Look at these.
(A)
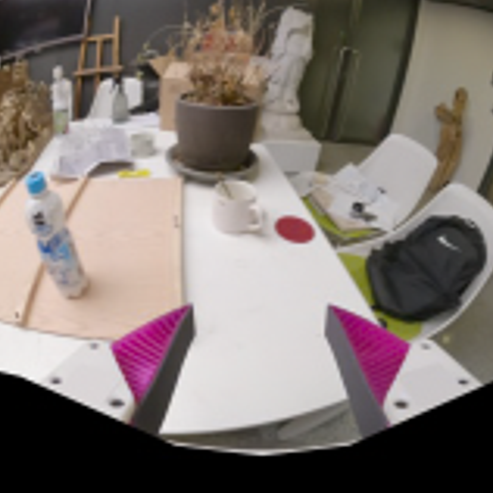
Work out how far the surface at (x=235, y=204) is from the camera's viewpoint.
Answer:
511 mm.
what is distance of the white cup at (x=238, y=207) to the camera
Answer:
515 mm.
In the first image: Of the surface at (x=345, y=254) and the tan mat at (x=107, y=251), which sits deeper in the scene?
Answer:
The surface at (x=345, y=254).
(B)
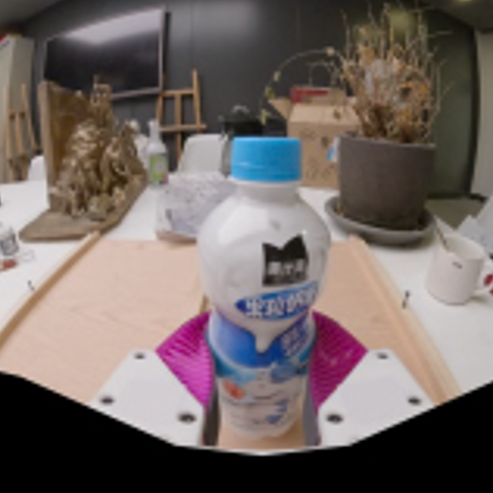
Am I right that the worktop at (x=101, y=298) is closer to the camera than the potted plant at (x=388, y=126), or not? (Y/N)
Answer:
Y.
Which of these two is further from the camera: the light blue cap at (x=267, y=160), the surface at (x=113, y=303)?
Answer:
The surface at (x=113, y=303).
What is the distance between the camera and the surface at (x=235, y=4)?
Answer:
1781 mm.
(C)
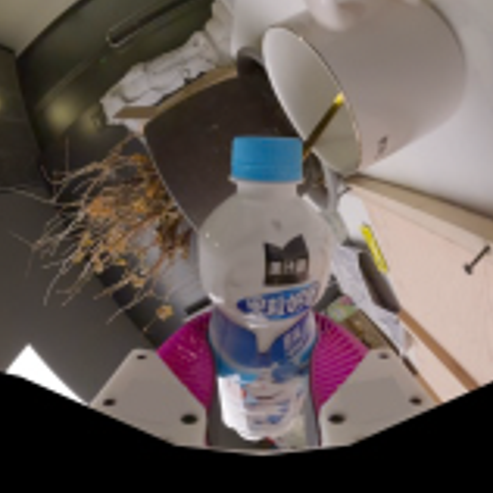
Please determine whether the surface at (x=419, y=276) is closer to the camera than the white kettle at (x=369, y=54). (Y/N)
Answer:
N.
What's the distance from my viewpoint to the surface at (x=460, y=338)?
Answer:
235 mm.
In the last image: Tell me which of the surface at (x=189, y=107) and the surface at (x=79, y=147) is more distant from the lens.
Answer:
The surface at (x=79, y=147).
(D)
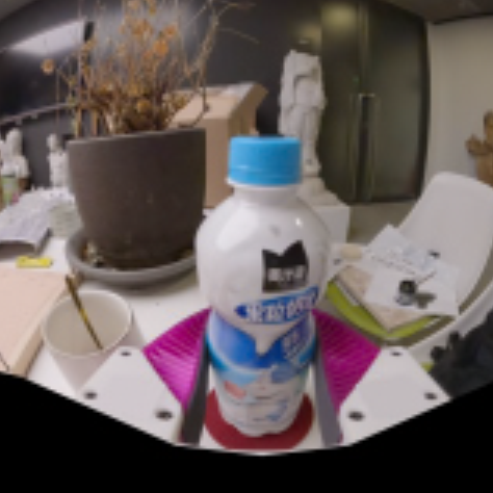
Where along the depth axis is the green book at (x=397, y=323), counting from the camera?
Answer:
616 mm.
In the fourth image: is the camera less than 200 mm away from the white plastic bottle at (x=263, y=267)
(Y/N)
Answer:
Y.
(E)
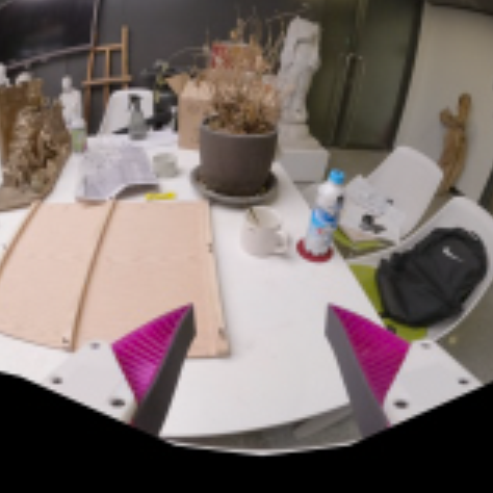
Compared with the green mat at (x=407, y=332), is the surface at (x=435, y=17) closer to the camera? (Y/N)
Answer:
N.
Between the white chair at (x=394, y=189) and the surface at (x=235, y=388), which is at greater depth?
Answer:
The white chair at (x=394, y=189).
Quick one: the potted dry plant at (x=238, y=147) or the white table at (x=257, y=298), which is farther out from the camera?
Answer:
The potted dry plant.
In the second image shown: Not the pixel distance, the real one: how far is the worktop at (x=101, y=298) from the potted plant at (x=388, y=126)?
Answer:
609 mm.
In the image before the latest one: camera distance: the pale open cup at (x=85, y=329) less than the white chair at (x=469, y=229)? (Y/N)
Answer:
Y.
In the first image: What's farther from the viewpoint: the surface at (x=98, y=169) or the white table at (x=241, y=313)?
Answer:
The surface at (x=98, y=169).
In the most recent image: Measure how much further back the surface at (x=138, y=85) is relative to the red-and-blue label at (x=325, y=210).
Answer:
1614 mm.
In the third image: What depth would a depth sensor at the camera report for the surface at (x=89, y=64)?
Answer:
2140 mm.
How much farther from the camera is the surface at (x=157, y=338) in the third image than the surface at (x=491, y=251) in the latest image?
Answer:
2177 mm.
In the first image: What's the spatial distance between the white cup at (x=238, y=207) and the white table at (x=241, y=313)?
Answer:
203 mm.
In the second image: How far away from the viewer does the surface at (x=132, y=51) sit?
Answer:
1873 mm.
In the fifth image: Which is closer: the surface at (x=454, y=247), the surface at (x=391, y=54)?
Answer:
The surface at (x=454, y=247).
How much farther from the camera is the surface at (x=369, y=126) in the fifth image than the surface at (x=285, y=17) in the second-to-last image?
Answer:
1445 mm.
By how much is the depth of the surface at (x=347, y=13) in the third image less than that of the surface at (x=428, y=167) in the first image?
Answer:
969 mm.
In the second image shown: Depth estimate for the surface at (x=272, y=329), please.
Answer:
101 mm.
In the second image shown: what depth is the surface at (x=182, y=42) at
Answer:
1939 mm.
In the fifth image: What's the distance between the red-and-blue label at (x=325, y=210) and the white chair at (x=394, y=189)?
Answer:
1035 mm.
